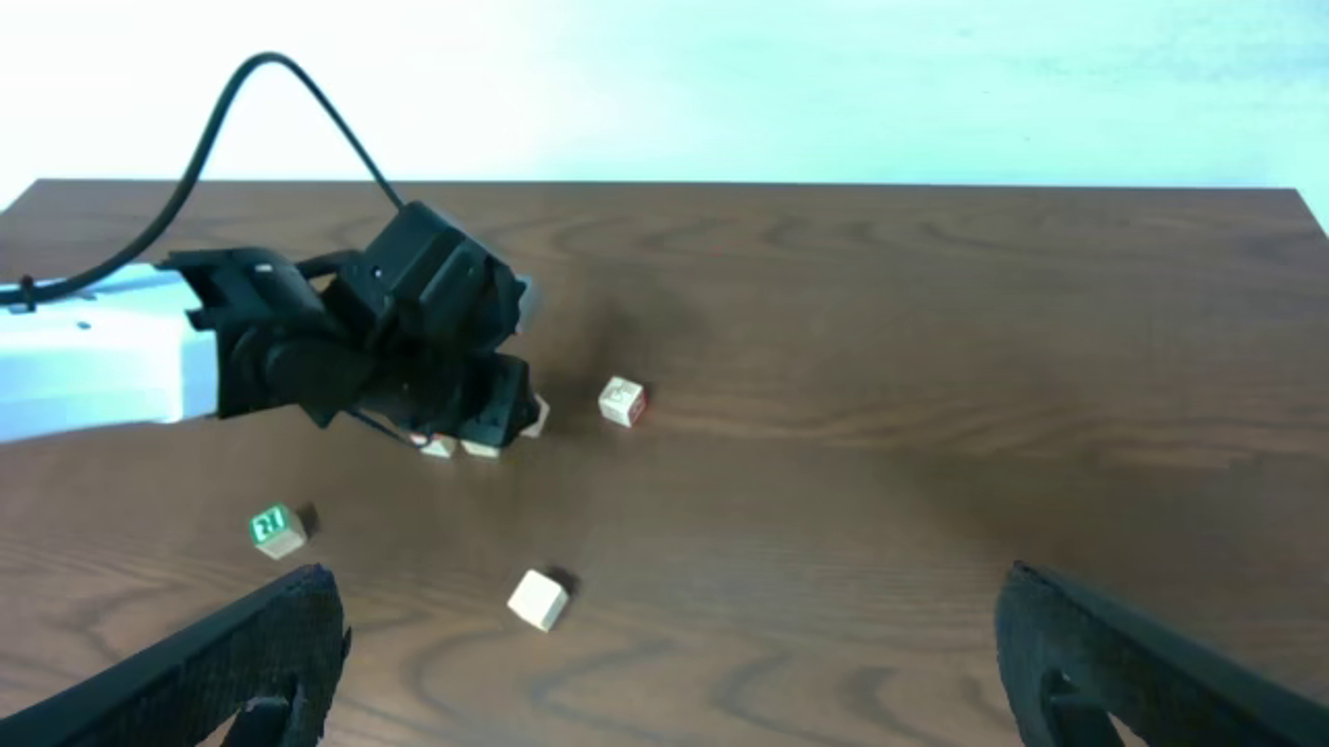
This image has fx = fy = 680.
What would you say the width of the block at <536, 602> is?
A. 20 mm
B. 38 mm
B. 38 mm
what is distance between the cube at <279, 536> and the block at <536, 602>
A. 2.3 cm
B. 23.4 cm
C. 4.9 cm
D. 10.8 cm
B. 23.4 cm
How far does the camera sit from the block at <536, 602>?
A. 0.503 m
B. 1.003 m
A. 0.503 m
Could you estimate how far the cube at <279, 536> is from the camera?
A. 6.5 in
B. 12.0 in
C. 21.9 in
C. 21.9 in
